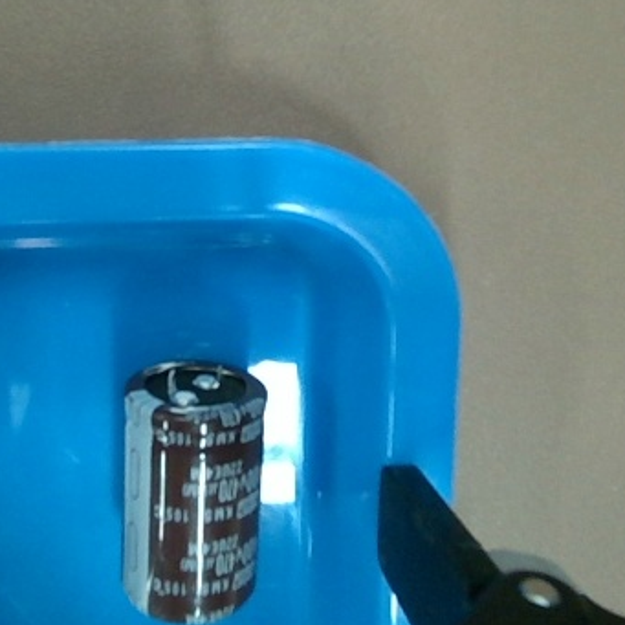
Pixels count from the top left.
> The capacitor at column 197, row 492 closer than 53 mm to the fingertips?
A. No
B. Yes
B
